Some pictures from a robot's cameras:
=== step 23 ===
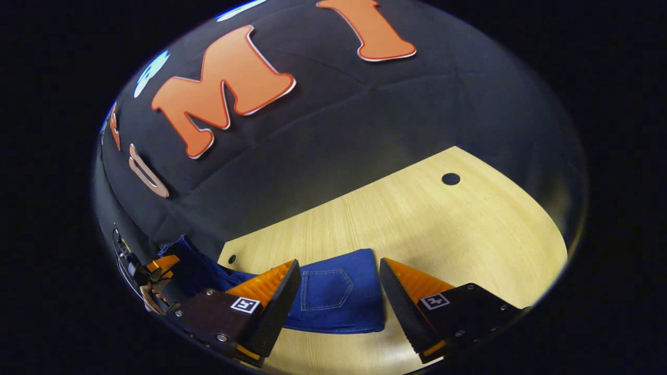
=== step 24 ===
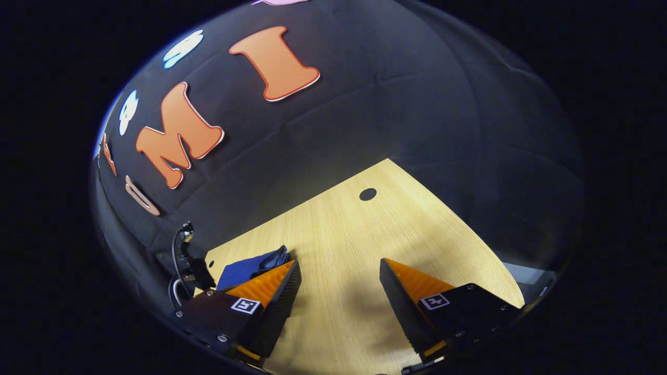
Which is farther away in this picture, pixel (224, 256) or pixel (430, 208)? Pixel (224, 256).
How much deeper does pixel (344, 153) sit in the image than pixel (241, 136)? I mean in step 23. Roughly 88 millimetres.
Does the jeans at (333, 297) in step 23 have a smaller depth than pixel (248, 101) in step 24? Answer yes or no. Yes.
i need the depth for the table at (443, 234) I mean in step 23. Roughly 282 millimetres.
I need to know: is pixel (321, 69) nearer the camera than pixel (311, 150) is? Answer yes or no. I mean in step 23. Yes.
